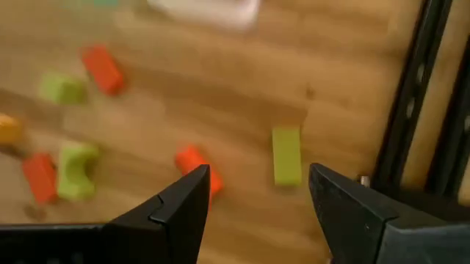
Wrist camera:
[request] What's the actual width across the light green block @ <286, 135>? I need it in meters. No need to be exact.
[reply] 0.03 meters
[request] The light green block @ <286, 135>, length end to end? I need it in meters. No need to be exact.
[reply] 0.07 meters
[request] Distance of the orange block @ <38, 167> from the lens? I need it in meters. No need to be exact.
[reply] 0.31 meters
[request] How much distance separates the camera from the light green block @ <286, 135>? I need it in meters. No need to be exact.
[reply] 0.27 meters
